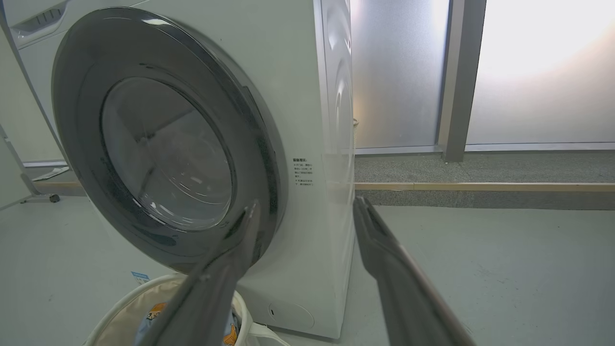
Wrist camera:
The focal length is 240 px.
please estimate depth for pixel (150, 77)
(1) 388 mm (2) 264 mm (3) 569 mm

(1) 388 mm

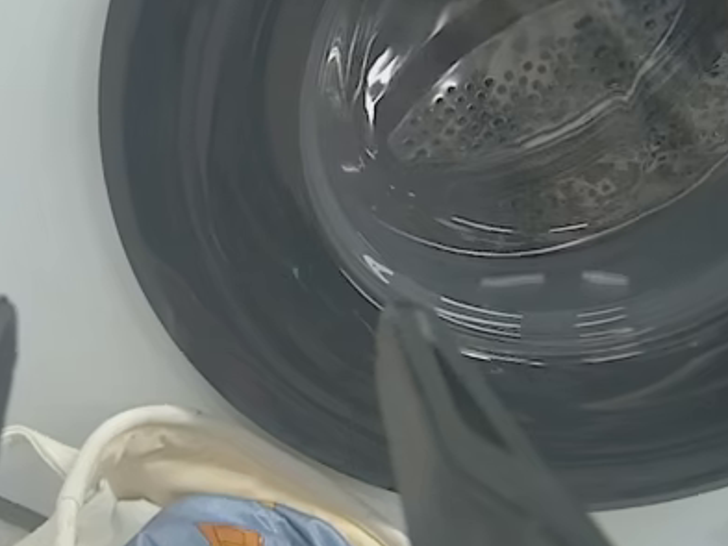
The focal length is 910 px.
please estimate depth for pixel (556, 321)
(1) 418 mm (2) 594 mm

(2) 594 mm

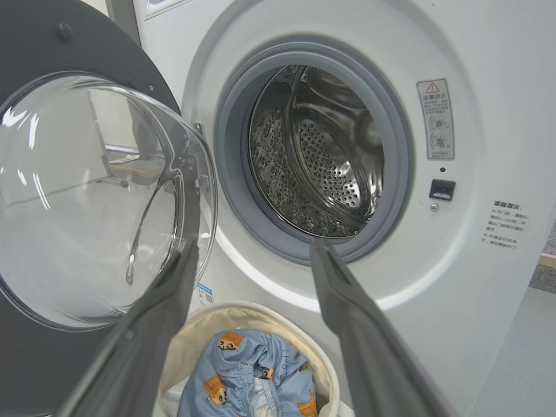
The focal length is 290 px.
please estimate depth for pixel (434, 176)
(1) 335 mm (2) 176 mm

(1) 335 mm

